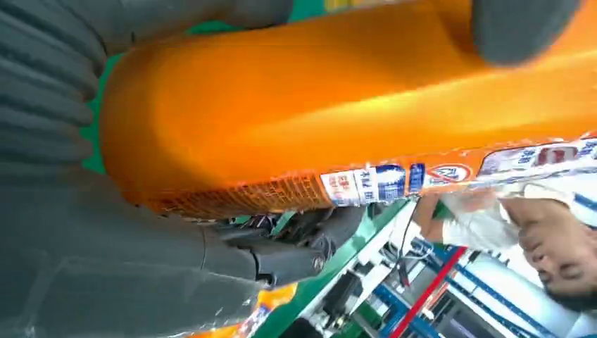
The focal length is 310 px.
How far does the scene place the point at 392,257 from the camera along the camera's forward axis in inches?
35.63

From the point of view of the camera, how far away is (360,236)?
0.756 metres

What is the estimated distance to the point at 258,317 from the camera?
1.460 ft
